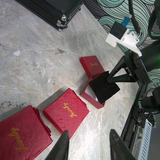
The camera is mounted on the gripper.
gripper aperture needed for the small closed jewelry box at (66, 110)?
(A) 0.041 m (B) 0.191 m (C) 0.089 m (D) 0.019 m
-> (C) 0.089 m
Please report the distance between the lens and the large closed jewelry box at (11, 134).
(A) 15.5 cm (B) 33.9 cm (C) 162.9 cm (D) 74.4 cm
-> (A) 15.5 cm
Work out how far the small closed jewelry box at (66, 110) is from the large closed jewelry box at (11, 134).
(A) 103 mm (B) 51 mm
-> (A) 103 mm
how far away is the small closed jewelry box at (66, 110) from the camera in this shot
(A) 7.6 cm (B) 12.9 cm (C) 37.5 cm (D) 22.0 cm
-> (D) 22.0 cm
